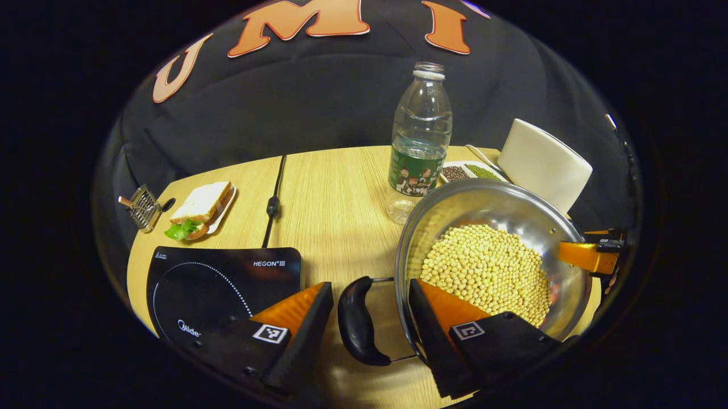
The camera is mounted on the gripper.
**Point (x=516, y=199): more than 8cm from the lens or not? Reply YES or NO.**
YES

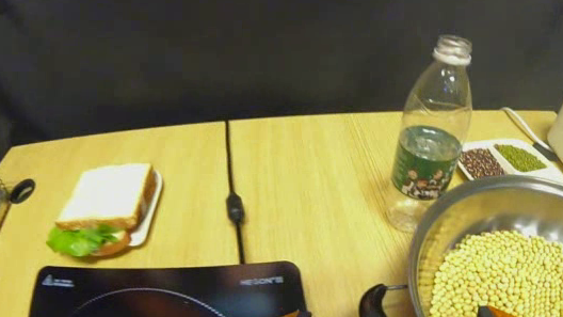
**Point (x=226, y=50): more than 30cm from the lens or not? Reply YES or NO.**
YES

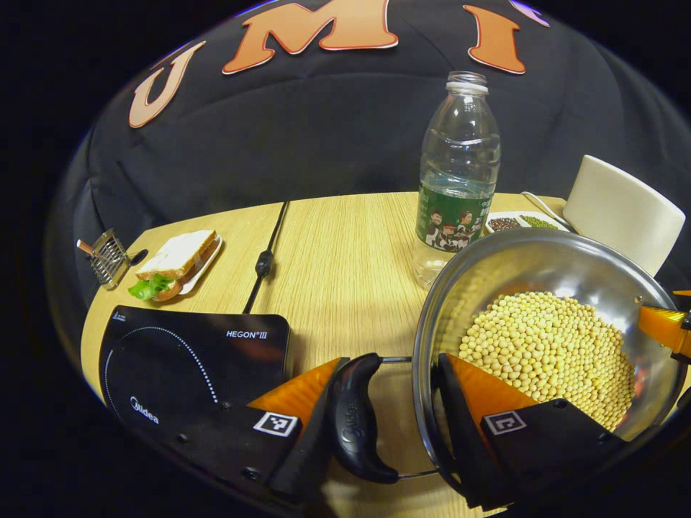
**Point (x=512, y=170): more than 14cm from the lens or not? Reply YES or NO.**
YES

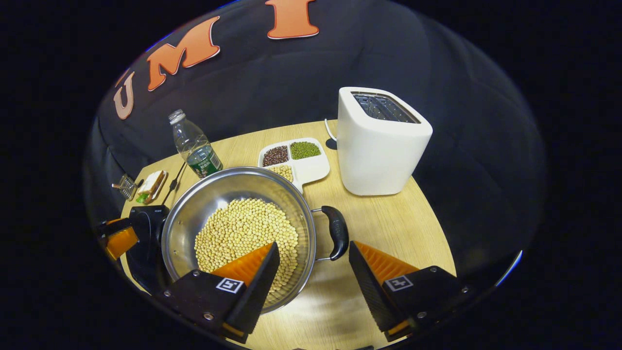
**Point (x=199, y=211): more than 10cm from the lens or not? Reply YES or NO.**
YES

